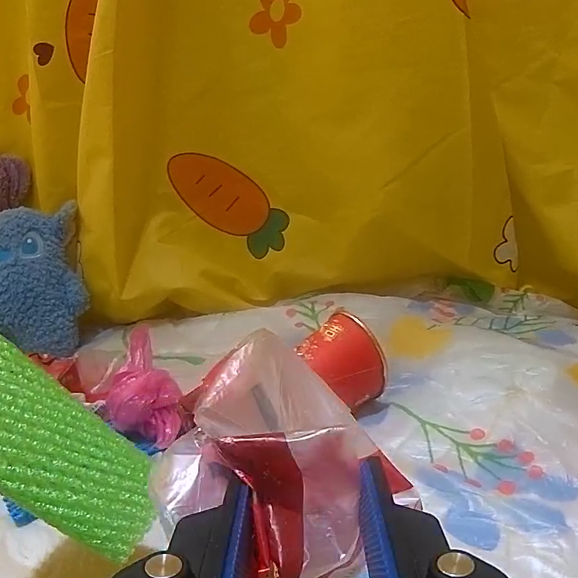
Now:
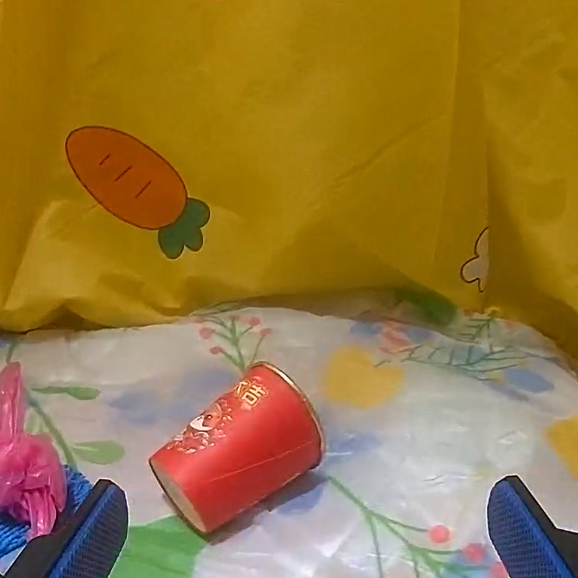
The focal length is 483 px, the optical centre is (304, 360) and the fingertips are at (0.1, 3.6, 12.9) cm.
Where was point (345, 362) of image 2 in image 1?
[403, 327]
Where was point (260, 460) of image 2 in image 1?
[339, 377]
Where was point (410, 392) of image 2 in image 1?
[456, 344]
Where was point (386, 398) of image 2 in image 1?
[436, 349]
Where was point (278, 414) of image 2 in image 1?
[351, 345]
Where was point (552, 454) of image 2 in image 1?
[572, 384]
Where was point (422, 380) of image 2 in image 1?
[466, 336]
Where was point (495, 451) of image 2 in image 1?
[522, 380]
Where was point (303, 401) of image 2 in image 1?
[370, 336]
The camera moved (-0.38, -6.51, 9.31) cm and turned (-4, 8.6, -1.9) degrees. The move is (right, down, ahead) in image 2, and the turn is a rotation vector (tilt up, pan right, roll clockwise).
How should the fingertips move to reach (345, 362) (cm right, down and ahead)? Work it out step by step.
Match in image 1: (403, 327)
Lens distortion: small
Without the rotation = (403, 327) rotated by (4, -8.6, 1.9) degrees = (331, 296)
Parallax in y = 296 - 362 = -66 px
Pixels from centre = 296 - 360 = -64 px
Depth = (focal length × move down - pixels from centre × move ahead) / parallax = (483 × (-6.51) - (-64) × 9.31) / (-66) = (-3144.33 - (-595.84)) / (-66) = -2548.49 / (-66) = 38.6 cm
Right of the camera = (x - centre x) × depth / focal length = (345 - 304) × 38.6 / 483 = 3.3 cm
Down from the camera = (y - centre y) × depth / focal length = (362 - 360) × 38.6 / 483 = 0.2 cm
Offset = (right, down, depth) - fingertips = (3.3, 0.2, 38.6) - (0.1, 3.6, 12.9) = (3.2, -3.4, 25.7) cm
Between the fingers? no
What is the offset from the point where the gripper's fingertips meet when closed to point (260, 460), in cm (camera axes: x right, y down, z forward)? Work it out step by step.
Match in image 1: (339, 377)
Lens distortion: small
Without the rotation = (339, 377) rotated by (4, -8.6, 1.9) degrees = (266, 343)
Parallax in y = 343 - 460 = -117 px
Pixels from centre = 343 - 360 = -17 px
Depth = (focal length × move down - pixels from centre × move ahead) / parallax = (483 × (-6.51) - (-17) × 9.31) / (-117) = (-3144.33 - (-158.27)) / (-117) = -2986.06 / (-117) = 25.5 cm
Right of the camera = (x - centre x) × depth / focal length = (260 - 304) × 25.5 / 483 = -2.3 cm
Down from the camera = (y - centre y) × depth / focal length = (460 - 360) × 25.5 / 483 = 5.3 cm
Offset = (right, down, depth) - fingertips = (-2.3, 5.3, 25.5) - (0.1, 3.6, 12.9) = (-2.4, 1.7, 12.6) cm
Between the fingers? no
